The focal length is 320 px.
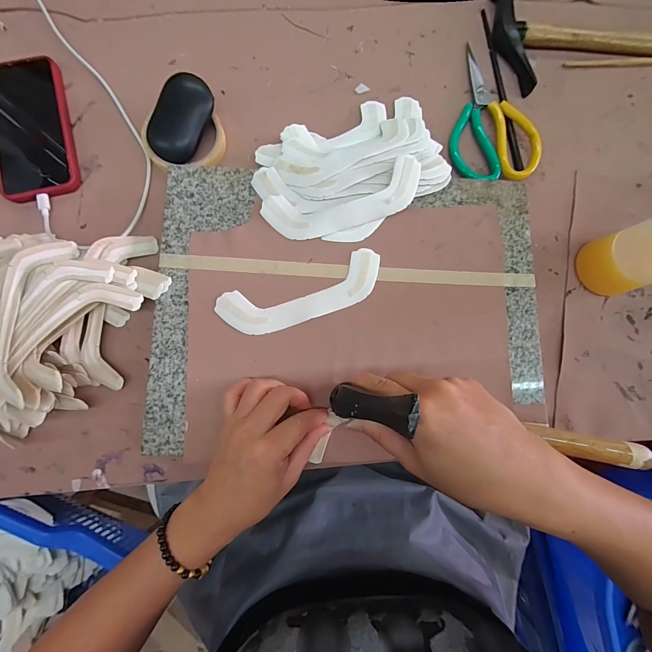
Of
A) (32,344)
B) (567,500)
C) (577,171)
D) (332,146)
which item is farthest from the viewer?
(577,171)

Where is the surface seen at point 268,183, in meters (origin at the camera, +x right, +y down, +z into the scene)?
(-0.061, -0.149, 0.337)

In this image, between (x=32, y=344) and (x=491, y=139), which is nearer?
(x=32, y=344)

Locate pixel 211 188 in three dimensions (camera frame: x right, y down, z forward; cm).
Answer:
(-12.2, -14.6, 34.3)

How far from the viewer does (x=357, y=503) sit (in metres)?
0.357

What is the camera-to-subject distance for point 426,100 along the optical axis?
0.396 m

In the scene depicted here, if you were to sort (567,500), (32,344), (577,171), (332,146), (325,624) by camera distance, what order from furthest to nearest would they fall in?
(577,171) > (332,146) > (32,344) > (325,624) > (567,500)

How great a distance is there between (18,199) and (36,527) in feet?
1.250

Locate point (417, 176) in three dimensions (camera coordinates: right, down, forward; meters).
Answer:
(0.095, -0.155, 0.333)

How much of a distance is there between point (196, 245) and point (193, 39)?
10.75 inches

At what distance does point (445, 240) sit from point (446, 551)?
1.095ft

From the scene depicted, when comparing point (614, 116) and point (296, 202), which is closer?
point (296, 202)

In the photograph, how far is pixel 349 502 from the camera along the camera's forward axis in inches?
14.08

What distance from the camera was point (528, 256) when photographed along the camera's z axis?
1.141ft

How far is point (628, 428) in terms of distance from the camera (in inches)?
13.96

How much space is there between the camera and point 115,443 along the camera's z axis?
1.064ft

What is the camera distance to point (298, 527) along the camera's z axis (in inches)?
13.17

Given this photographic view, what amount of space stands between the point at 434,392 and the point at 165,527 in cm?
24.1

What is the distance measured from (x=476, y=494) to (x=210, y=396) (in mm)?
233

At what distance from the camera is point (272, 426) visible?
262 mm

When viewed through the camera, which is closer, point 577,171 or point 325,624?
point 325,624

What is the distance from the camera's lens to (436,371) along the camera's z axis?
316 mm

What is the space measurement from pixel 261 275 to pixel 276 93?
23.8cm
